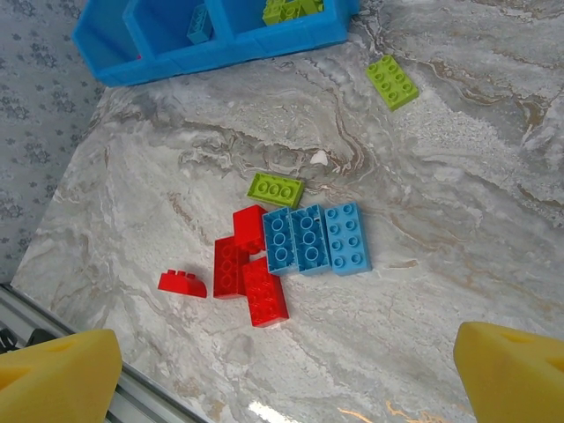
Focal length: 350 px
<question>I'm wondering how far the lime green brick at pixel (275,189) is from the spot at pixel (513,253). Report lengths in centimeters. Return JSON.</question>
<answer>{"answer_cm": 23.2}</answer>
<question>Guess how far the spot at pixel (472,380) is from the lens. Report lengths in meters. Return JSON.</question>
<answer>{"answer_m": 0.087}</answer>
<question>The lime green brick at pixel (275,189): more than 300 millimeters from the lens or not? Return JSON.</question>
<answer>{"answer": true}</answer>
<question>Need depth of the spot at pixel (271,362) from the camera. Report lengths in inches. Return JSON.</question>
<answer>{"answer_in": 13.0}</answer>
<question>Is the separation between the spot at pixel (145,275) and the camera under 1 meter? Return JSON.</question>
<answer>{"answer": true}</answer>
